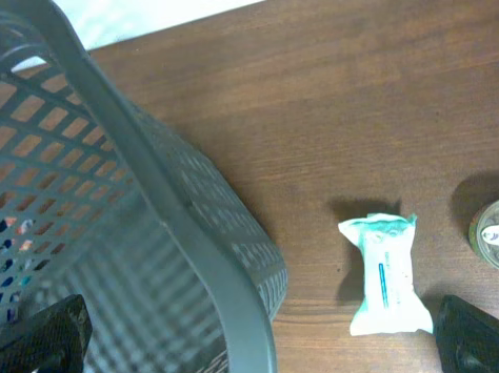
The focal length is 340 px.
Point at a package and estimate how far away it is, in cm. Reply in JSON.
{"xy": [392, 311], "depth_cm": 34.3}
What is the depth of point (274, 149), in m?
0.431
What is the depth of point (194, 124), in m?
0.467
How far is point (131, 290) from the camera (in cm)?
44.3
